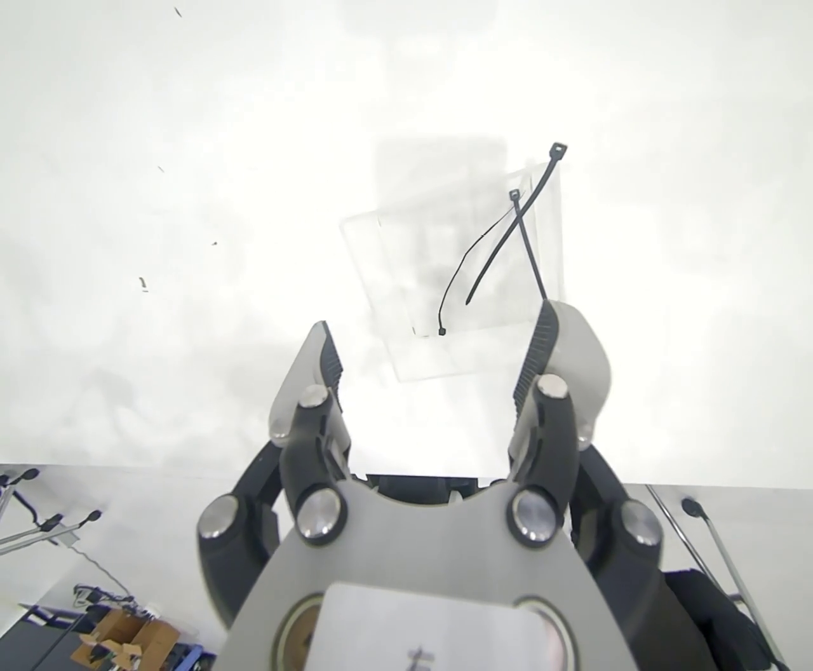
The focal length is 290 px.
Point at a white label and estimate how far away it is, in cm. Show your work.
Location: (365, 628)
Opposite edges: (316, 626), (545, 626)
Apparent span = 545 - 316 = 229 px
True span: about 3.6 cm
Distance = focal length * true span / apparent span = 290 * 3.6 / 229 = 4.6 cm
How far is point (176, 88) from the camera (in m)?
0.148
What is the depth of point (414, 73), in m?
0.131
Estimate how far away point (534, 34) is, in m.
0.120
